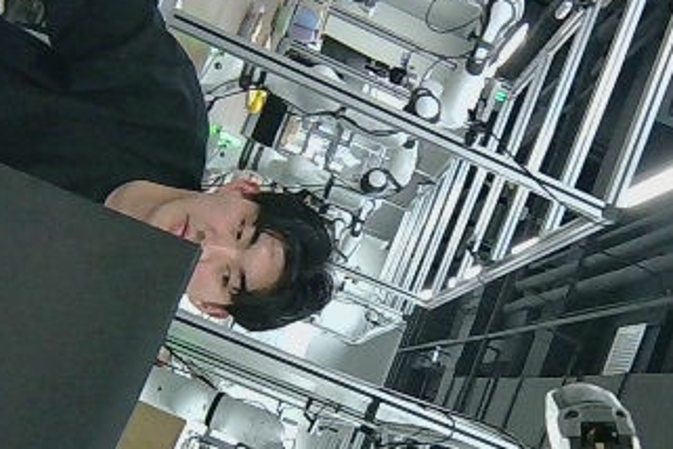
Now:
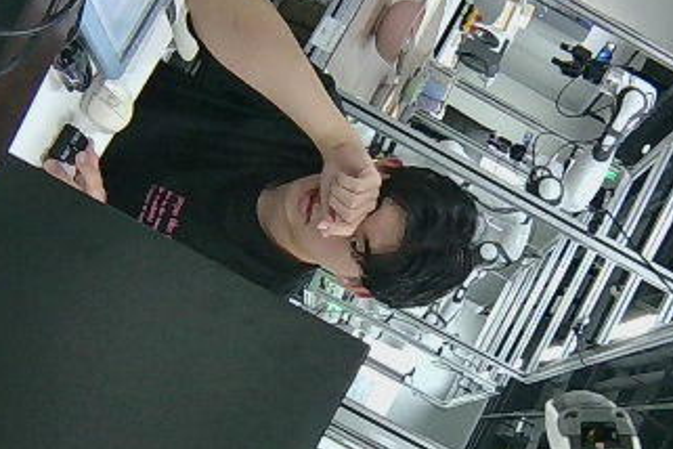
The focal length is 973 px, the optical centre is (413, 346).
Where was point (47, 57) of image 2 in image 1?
out of view
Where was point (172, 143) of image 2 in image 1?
[10, 79]
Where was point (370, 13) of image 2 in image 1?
out of view
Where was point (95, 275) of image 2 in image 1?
out of view
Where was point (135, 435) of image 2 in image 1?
out of view
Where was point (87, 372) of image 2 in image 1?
out of view
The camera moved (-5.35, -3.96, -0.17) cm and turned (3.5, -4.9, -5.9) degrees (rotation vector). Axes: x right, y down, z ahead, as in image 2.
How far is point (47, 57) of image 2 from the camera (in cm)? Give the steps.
Same point in image 1: out of view, so can't triangulate
Depth by eye ≈ 79.9 cm
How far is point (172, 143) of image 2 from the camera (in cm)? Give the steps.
Same point in image 1: (10, 79)
Lens distortion: small
Corrected for the turn = (10, 79) rotated by (-3.5, 4.9, 5.9) degrees = (135, 115)
Shift in x = 135 - 172 = -37 px
Pixels from centre = 135 - 413 = -278 px
Depth = (focal length × move right - pixels from centre × move ahead) / shift = (973 × (-5.35) - (-278) × (-0.17)) / (-37) = (-5205.55 - 47.26) / (-37) = -5252.81 / (-37) = 142.0 cm
